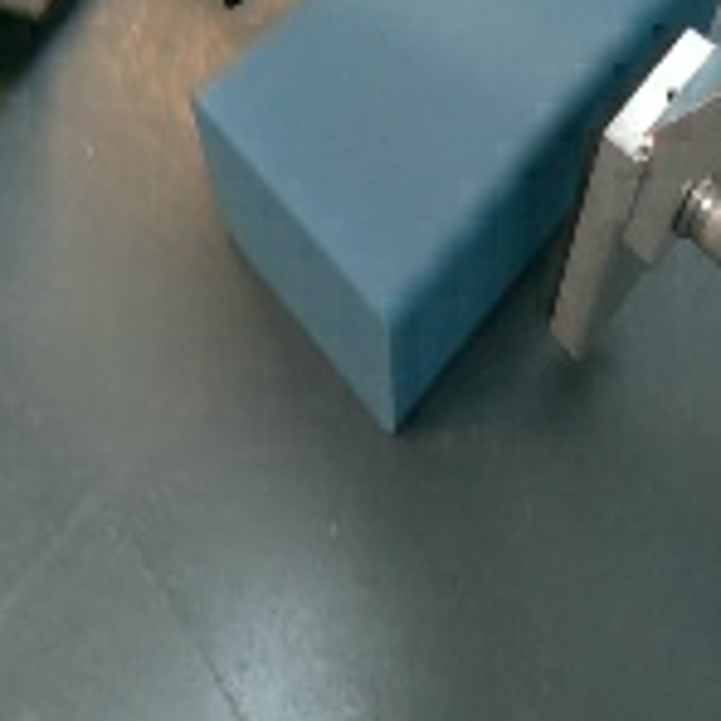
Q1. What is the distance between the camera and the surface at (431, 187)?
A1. 11.8 centimeters

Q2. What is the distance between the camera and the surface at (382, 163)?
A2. 12.0 centimeters

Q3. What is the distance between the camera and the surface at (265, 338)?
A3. 14.7 centimeters

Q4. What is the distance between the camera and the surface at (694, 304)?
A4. 14.3 centimeters

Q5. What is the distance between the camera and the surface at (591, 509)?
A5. 13.1 centimeters

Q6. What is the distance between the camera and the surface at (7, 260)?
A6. 15.7 centimeters

